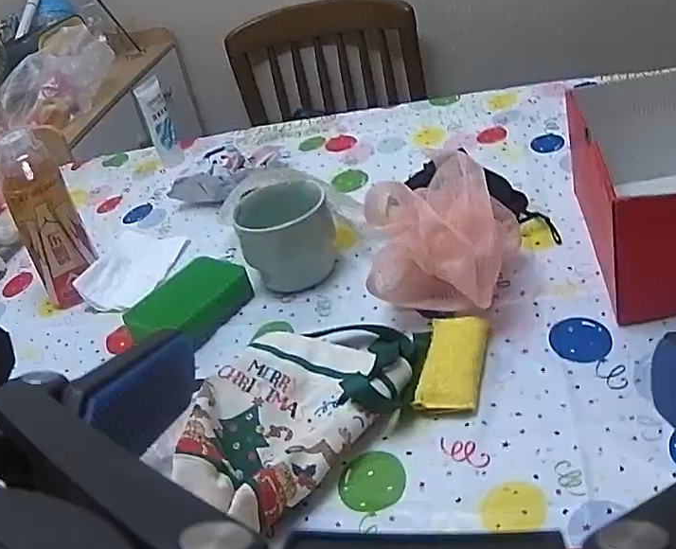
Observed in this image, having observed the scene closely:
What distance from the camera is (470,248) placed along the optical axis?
50.3 cm

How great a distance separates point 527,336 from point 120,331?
375 millimetres

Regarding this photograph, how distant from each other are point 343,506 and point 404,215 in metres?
0.218

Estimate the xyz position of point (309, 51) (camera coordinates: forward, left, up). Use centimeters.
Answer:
(156.8, 7.3, 50.8)

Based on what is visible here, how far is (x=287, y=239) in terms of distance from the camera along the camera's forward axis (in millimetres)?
597

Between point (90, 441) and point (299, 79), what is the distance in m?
1.593

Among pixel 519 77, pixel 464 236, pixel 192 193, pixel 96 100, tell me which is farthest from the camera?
pixel 519 77

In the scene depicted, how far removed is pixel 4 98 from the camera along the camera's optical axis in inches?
45.43

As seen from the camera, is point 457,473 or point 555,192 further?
point 555,192

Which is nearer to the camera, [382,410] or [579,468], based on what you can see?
[579,468]

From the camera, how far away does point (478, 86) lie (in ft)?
5.169

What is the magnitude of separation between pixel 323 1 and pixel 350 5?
67mm

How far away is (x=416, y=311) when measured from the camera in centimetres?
57.0

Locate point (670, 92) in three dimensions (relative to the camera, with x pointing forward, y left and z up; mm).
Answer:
(579, -303, 162)

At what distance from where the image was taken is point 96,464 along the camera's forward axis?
0.073m

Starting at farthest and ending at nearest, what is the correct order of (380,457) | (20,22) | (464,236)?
(20,22) → (464,236) → (380,457)

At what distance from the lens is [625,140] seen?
2.003ft

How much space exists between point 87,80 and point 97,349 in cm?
76.5

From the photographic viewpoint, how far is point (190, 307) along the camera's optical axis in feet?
1.987

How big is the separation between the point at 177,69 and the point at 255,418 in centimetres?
126.0

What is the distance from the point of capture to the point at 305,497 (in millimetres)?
442

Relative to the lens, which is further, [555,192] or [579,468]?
[555,192]

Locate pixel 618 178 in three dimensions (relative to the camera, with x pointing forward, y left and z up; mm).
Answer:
(633, -267, 88)
